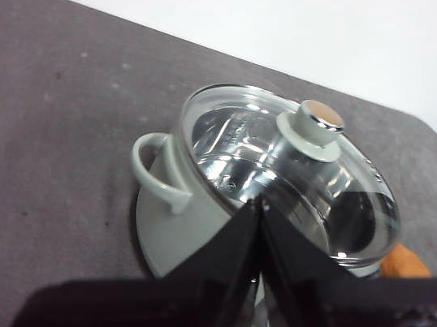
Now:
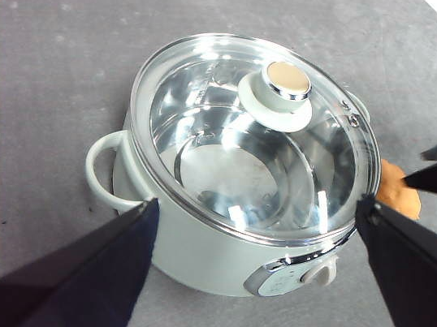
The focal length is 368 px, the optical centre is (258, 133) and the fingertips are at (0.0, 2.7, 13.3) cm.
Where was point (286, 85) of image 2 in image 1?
[323, 117]
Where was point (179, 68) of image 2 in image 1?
[223, 109]
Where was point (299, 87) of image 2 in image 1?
[332, 122]
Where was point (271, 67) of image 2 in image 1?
[311, 103]
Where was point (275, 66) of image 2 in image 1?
[314, 103]
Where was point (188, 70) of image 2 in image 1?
[230, 114]
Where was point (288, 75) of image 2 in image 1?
[325, 112]
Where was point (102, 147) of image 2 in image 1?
[148, 142]
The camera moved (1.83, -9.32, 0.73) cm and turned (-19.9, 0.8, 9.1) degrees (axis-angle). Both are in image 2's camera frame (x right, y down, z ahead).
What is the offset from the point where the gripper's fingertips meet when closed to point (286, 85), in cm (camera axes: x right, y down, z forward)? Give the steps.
Match in image 1: (323, 117)
Lens distortion: small
Without the rotation = (323, 117) rotated by (19.9, -0.8, -9.1) degrees = (309, -29)
Disparity in y = -29 - 85 = -114 px
Pixels from centre = -29 - 133 = -162 px
Depth = (focal length * move down - pixels from centre * move ahead) / disparity = (368 * (-9.32) - (-162) * 0.73) / (-114) = (-3429.76 - (-118.26)) / (-114) = -3311.5 / (-114) = 29.0 cm
Right of the camera = (x - centre x) * depth / focal length = (286 - 258) * 29.0 / 368 = 2.2 cm
Down from the camera = (y - centre y) * depth / focal length = (85 - 133) * 29.0 / 368 = -3.8 cm
Offset = (right, down, depth) - fingertips = (2.2, -3.8, 29.0) - (0.0, 2.7, 13.3) = (2.2, -6.5, 15.7) cm
Between the fingers? no
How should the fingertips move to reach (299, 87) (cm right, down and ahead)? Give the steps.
Match in image 1: (332, 122)
Lens distortion: small
Without the rotation = (332, 122) rotated by (19.9, -0.8, -9.1) degrees = (319, -25)
Disparity in y = -25 - 87 = -112 px
Pixels from centre = -25 - 133 = -158 px
Depth = (focal length * move down - pixels from centre * move ahead) / disparity = (368 * (-9.32) - (-158) * 0.73) / (-112) = (-3429.76 - (-115.34)) / (-112) = -3314.42 / (-112) = 29.6 cm
Right of the camera = (x - centre x) * depth / focal length = (299 - 258) * 29.6 / 368 = 3.3 cm
Down from the camera = (y - centre y) * depth / focal length = (87 - 133) * 29.6 / 368 = -3.7 cm
Offset = (right, down, depth) - fingertips = (3.3, -3.7, 29.6) - (0.0, 2.7, 13.3) = (3.3, -6.4, 16.3) cm
Between the fingers? no
